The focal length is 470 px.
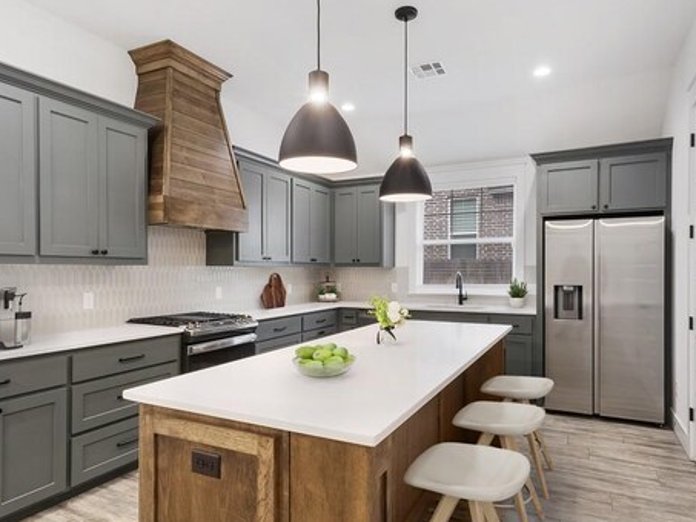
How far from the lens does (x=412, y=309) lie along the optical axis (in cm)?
528

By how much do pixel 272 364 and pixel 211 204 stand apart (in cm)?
209

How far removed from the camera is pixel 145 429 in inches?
66.0

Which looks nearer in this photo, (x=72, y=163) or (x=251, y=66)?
(x=72, y=163)

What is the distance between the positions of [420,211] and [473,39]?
8.68 ft

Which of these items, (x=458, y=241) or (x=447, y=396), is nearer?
(x=447, y=396)

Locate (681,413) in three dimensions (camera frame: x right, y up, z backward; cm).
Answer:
(263, -121, -357)

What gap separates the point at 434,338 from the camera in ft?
9.56

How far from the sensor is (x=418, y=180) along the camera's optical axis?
123 inches

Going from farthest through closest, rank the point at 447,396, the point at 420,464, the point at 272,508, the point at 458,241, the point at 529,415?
the point at 458,241 → the point at 447,396 → the point at 529,415 → the point at 420,464 → the point at 272,508

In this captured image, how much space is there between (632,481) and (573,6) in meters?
3.10

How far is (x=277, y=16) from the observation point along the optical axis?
10.8ft

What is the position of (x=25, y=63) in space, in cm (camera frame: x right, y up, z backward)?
(-206, 126, -312)

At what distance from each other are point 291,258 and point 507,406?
3.21 metres

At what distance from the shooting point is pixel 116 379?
2.98 m

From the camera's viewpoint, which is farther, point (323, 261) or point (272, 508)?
point (323, 261)

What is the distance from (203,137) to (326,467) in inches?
128

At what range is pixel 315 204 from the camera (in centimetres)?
568

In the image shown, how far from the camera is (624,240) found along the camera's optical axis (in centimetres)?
414

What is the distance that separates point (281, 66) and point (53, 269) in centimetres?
238

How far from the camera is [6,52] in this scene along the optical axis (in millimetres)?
3033

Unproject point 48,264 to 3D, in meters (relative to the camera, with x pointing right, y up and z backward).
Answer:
(-1.94, -0.03, -3.10)

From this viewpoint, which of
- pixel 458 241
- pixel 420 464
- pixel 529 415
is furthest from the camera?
pixel 458 241
